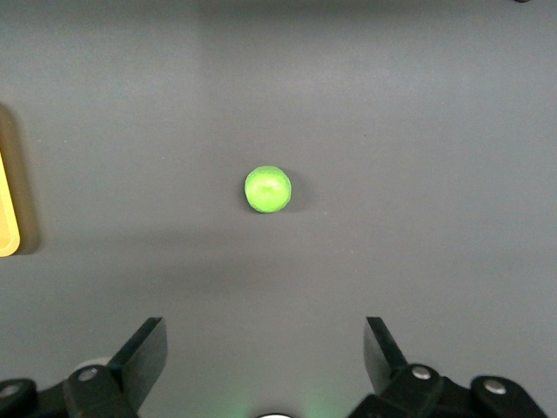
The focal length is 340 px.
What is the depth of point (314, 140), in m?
0.565
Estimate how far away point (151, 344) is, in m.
0.135
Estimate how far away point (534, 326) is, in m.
0.643
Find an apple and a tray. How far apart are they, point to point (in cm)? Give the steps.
Apple: pixel (268, 190), depth ≈ 51.6 cm
Tray: pixel (7, 210), depth ≈ 56.9 cm
Offset across the image ≈ 44.8 cm
Depth offset = 56.9 - 51.6 = 5.3 cm
Distance = √(offset across the image² + depth offset²) = √(44.8² + 5.3²) = 45.1 cm
